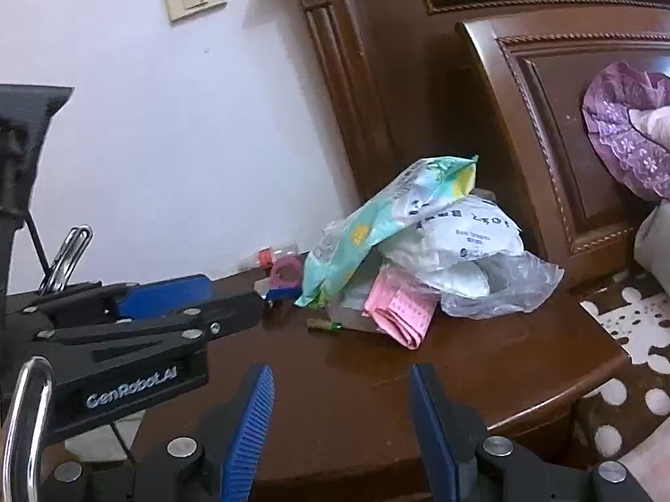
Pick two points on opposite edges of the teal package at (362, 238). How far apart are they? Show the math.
True size ≈ 20.4 cm
Endpoints: (302, 285), (465, 158)
Size in the image = √((465 - 302)² + (285 - 158)²) = 207 px
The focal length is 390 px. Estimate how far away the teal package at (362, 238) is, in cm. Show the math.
Distance = focal length · true size / size in the image = 390 · 20.4 / 207 = 38.4 cm
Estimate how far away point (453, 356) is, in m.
0.322
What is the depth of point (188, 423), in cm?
33.1
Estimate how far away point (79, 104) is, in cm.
48.6
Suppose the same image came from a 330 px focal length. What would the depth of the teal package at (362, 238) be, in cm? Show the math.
Distance = focal length · true size / size in the image = 330 · 20.4 / 207 = 32.5 cm
